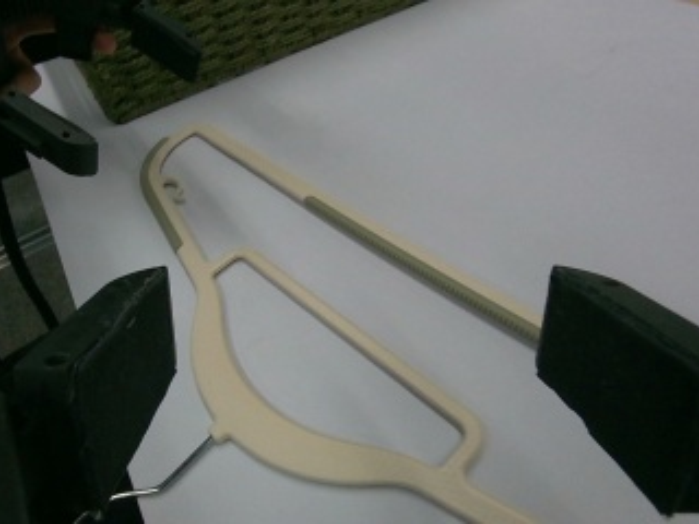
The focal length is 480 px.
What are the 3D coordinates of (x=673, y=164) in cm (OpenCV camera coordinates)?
(17.6, -5.3, 27.1)

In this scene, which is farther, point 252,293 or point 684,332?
point 252,293

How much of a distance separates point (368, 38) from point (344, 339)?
306 millimetres

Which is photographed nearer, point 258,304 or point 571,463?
point 571,463

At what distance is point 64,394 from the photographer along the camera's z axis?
59 millimetres

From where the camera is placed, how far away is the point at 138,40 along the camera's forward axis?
25.9 cm

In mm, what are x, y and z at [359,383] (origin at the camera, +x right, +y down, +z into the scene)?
(4, 51, 199)

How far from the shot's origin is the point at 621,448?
8.0cm

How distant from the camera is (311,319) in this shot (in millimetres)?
223

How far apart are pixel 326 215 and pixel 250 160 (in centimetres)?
7.7

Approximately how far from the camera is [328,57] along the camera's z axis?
39.7 centimetres

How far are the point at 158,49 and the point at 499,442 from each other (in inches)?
10.27

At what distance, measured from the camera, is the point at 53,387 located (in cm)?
5.9

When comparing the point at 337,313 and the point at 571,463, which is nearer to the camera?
the point at 571,463

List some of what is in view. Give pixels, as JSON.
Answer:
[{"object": "hanger", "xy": [234, 394]}]

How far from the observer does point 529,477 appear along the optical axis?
170 mm

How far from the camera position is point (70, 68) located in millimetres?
437

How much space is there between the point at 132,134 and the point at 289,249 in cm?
18.4
